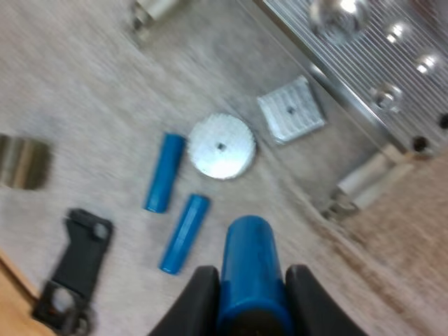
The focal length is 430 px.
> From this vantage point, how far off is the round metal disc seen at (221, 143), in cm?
about 31.5 cm
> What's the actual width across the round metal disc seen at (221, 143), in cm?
about 5.0 cm
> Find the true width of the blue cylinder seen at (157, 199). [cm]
about 1.6 cm
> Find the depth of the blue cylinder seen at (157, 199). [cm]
about 33.1 cm
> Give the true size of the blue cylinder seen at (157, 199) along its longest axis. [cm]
about 6.2 cm
